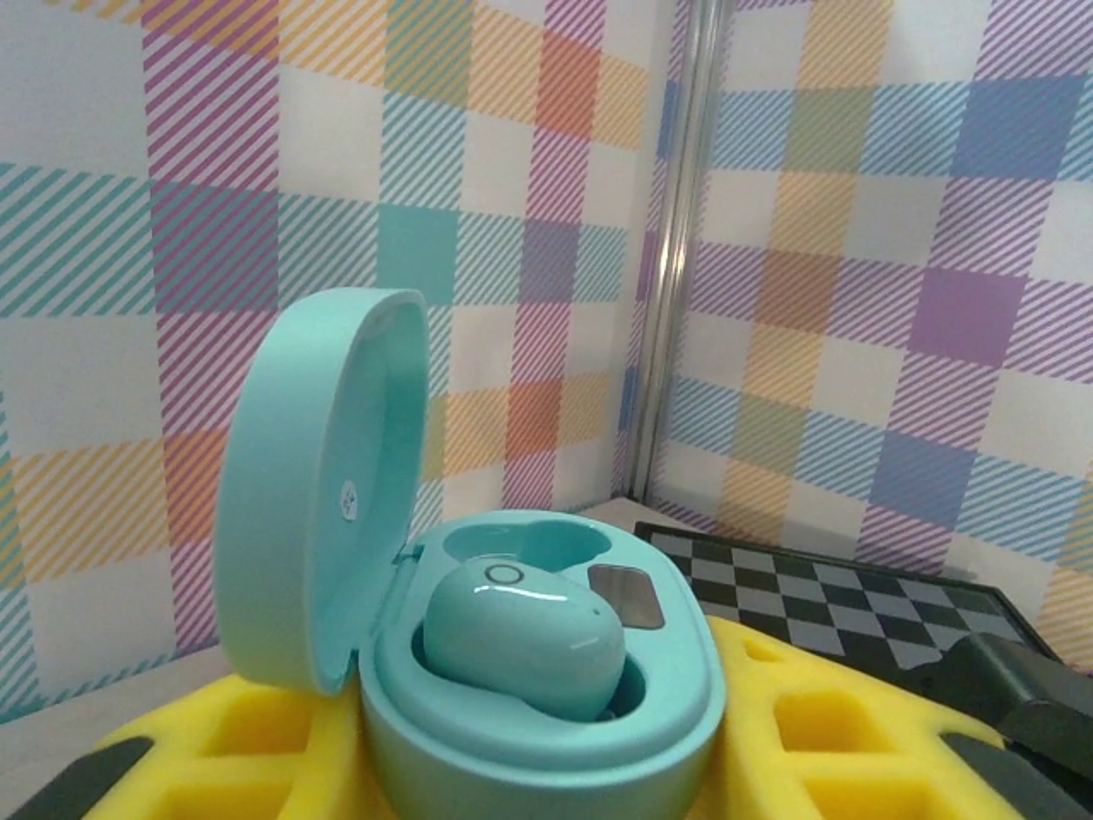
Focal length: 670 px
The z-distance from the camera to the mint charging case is 5 cm.
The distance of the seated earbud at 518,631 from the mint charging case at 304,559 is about 2 cm.
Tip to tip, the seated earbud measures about 2 cm.
